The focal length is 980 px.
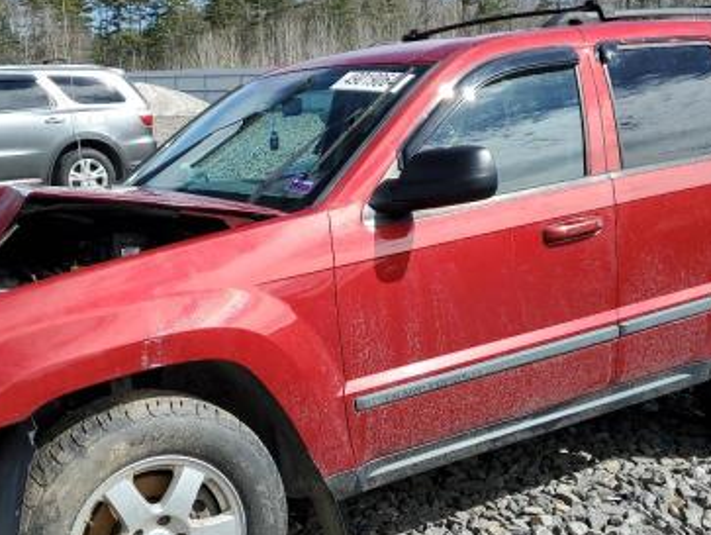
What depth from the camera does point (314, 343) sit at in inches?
118

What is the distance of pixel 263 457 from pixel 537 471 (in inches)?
66.5

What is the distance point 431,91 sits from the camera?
339 centimetres

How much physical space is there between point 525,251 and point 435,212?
396 millimetres

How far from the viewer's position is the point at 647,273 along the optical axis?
3752 mm

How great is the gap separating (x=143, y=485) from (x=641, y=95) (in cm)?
242

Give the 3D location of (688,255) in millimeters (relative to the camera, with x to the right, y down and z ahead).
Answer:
(1310, -44, 3873)

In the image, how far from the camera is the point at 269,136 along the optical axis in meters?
3.70

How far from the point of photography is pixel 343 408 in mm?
3078

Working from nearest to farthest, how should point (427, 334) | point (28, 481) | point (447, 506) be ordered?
point (28, 481)
point (427, 334)
point (447, 506)

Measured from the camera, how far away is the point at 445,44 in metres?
3.65

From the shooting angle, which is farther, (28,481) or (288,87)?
(288,87)

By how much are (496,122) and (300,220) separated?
2.98 feet

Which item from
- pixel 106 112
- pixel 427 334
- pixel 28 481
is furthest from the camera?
pixel 106 112

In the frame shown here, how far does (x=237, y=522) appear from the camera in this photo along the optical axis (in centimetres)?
287

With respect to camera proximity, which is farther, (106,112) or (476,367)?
(106,112)

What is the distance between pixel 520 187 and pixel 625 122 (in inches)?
24.0

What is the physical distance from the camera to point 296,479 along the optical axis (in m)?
3.11

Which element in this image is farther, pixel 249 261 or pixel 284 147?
pixel 284 147

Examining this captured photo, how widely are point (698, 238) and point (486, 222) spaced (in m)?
1.07

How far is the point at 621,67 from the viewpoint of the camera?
152 inches

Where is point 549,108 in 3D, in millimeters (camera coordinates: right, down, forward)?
(711, -579, 3641)

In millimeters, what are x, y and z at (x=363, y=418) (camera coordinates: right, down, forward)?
(25, 486, 3123)
